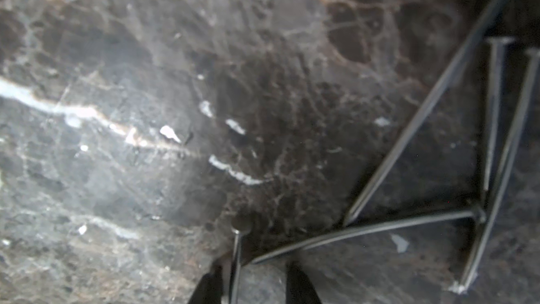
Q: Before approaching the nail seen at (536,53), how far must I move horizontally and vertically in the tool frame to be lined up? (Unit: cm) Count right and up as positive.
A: (+7, +7)
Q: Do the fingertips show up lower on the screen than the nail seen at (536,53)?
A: yes
